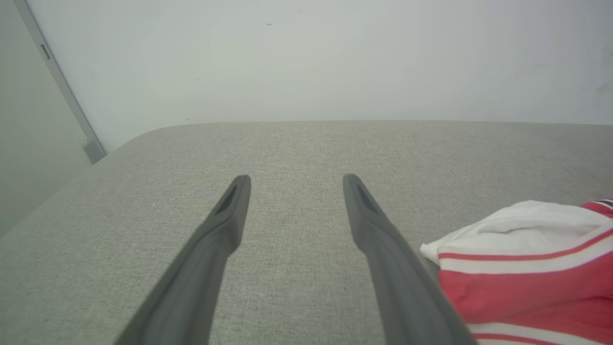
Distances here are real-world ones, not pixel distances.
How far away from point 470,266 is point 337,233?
106mm

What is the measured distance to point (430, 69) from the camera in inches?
22.37

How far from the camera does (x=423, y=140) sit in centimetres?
36.1

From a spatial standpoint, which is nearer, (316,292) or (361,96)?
(316,292)

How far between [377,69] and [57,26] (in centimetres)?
83.1

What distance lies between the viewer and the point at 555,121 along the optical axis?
611 millimetres

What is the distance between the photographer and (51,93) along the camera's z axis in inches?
24.08

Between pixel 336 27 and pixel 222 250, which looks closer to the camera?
pixel 222 250

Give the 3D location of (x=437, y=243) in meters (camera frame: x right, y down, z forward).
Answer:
(0.111, 0.064, 0.190)

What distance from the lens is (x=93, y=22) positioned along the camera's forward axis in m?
0.562

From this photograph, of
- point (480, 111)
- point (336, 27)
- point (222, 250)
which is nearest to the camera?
point (222, 250)

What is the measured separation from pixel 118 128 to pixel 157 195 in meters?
0.628

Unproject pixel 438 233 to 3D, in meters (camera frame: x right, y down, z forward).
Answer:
(0.126, 0.063, 0.215)

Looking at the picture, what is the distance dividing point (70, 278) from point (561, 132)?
698mm

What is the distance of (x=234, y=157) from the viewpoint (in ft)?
1.137

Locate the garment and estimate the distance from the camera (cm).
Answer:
[526,278], 15.0 cm

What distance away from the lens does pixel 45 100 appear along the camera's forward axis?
59.8 cm

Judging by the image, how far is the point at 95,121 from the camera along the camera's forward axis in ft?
2.387
